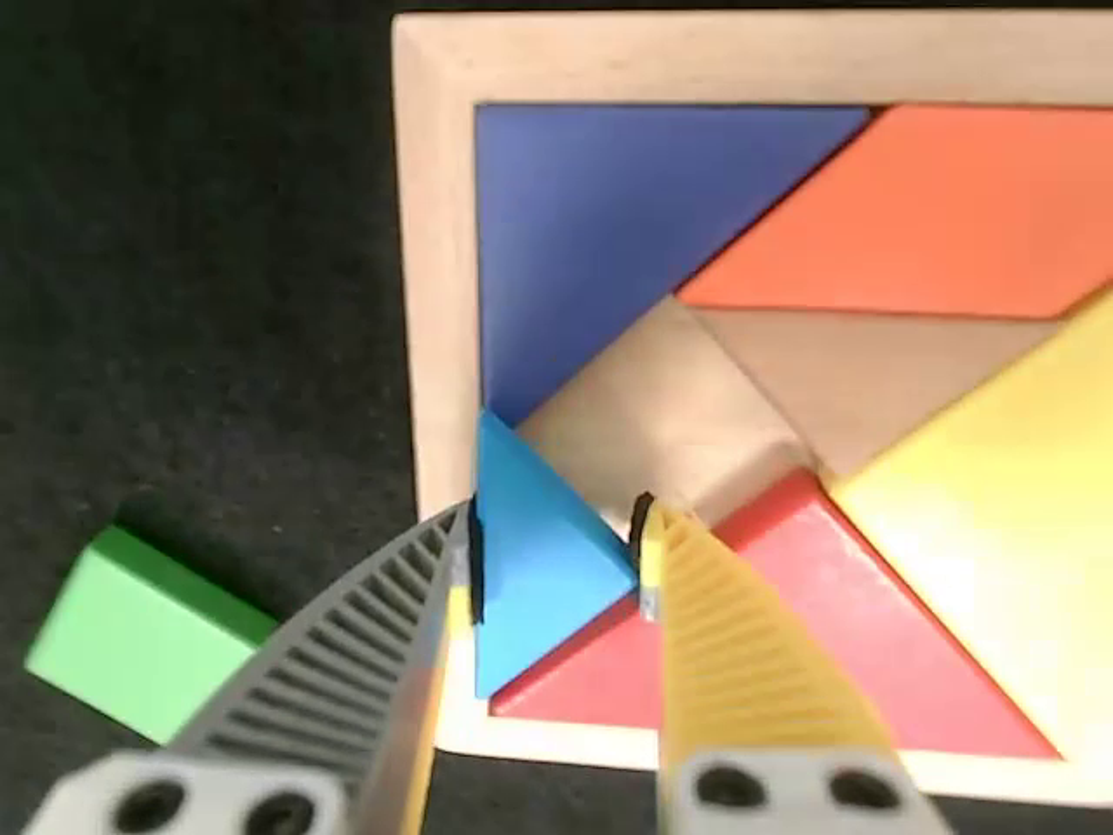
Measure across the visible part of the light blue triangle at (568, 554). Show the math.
Real size ≈ 2.2 cm
Endpoints: (479, 554), (628, 554)
Size in pixels = 628 - 479 = 149 px
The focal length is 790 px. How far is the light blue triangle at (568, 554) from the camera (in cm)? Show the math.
Depth = focal length × real size / size in pixels = 790 × 2.2 / 149 = 11.7 cm
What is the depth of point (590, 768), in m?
0.155
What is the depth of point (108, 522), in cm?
14.5
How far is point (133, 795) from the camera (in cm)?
7.0
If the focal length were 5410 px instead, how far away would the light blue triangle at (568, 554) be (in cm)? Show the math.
Depth = focal length × real size / size in pixels = 5410 × 2.2 / 149 = 79.9 cm
